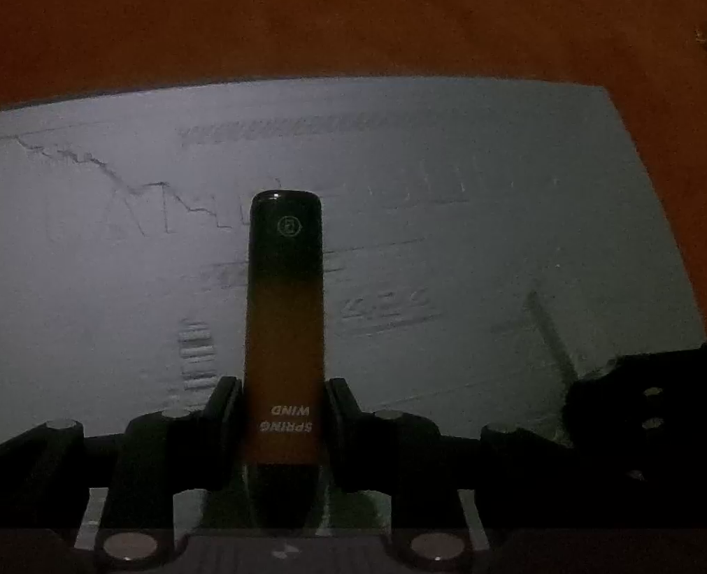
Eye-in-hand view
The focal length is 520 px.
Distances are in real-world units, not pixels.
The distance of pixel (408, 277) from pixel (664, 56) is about 34 cm.
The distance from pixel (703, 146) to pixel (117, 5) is 41 cm.
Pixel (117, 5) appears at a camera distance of 26 cm.
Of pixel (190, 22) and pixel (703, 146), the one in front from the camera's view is pixel (190, 22).
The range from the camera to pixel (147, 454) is 9 cm.
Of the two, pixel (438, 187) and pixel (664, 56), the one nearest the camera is pixel (438, 187).
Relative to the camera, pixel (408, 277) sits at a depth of 19 cm.
